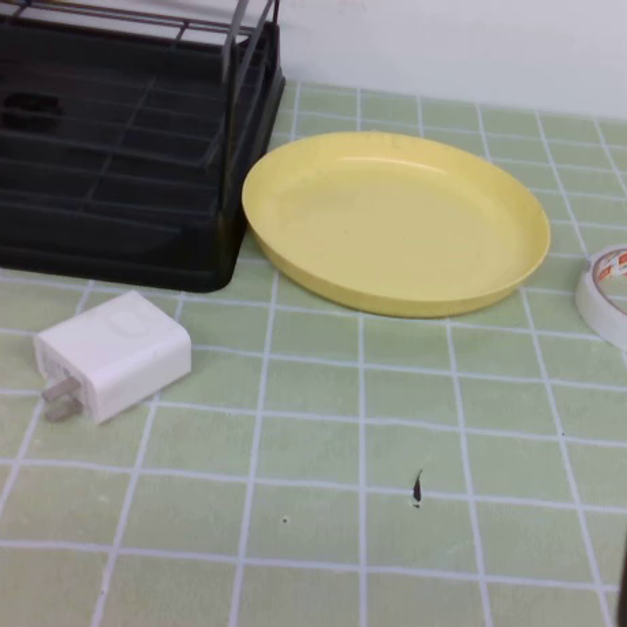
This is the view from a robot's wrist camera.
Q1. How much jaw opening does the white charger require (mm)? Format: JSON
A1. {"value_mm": 70}

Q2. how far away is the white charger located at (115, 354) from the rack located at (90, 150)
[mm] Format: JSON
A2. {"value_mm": 196}

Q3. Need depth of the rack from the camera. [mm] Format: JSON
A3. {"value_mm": 522}

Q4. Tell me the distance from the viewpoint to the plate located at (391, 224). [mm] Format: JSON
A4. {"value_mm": 555}

